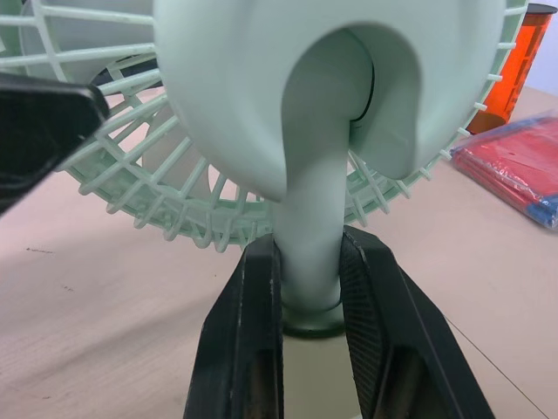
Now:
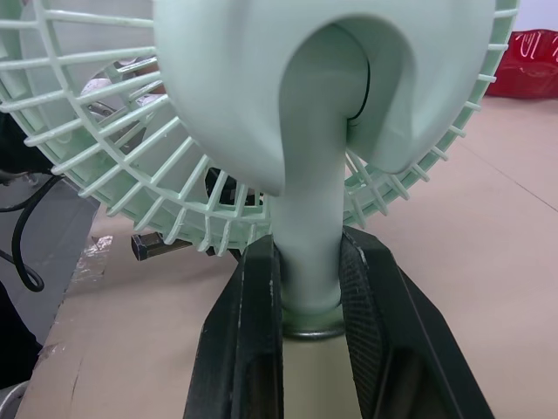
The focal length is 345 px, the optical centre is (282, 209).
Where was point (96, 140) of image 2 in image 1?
moved
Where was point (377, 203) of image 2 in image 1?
moved
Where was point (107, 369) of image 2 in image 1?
out of view
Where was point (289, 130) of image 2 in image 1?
moved
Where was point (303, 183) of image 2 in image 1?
moved
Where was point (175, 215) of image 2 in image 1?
moved
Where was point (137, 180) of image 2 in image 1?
moved
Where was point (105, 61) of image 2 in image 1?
moved
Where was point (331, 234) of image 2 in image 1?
moved
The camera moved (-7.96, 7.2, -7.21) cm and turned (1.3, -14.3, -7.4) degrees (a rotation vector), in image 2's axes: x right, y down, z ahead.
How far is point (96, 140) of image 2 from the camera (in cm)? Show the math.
Match in image 1: it moved, so can't triangulate
Depth by eye ≈ 8.4 cm
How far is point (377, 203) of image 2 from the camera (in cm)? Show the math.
Match in image 1: it moved, so can't triangulate
Depth by eye ≈ 11.0 cm
